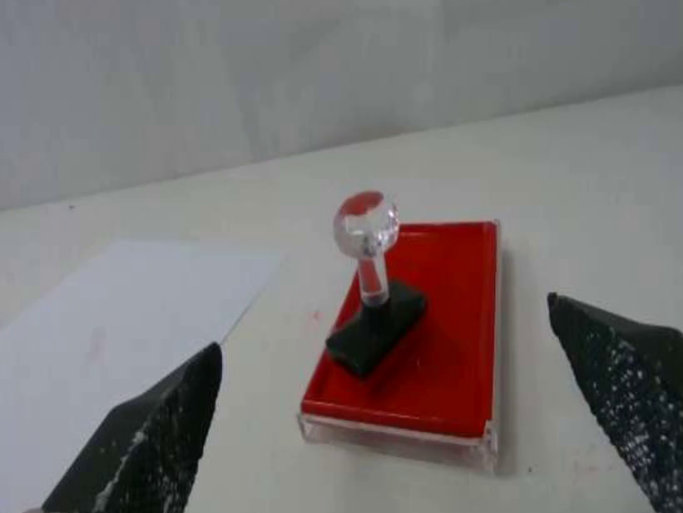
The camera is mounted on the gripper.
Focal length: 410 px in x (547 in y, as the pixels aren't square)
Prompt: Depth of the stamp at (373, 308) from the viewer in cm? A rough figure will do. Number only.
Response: 20

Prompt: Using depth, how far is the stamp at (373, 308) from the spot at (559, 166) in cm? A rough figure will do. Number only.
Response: 23

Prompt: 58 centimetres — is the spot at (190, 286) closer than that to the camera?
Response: Yes

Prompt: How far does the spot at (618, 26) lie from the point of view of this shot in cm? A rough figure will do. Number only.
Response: 38

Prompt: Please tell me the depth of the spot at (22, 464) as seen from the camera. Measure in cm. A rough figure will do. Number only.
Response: 22

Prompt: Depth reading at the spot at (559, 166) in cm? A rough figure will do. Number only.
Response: 33

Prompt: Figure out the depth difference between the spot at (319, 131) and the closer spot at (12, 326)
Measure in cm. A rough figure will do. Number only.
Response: 13

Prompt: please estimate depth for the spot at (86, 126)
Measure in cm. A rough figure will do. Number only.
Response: 49

